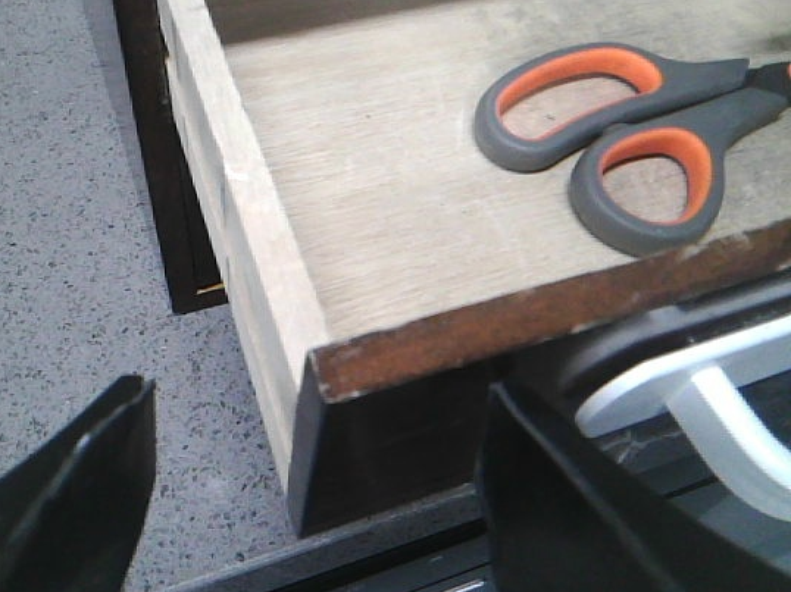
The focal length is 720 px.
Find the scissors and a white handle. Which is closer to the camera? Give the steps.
Scissors: pixel (691, 109), depth ≈ 24.5 cm
White handle: pixel (691, 381), depth ≈ 13.8 cm
Compare the depths: 13.8 < 24.5
Answer: white handle
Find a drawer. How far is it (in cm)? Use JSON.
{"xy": [338, 33], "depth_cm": 27.2}
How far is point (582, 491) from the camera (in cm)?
8.2
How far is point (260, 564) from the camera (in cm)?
27.0
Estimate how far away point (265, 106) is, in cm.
24.5
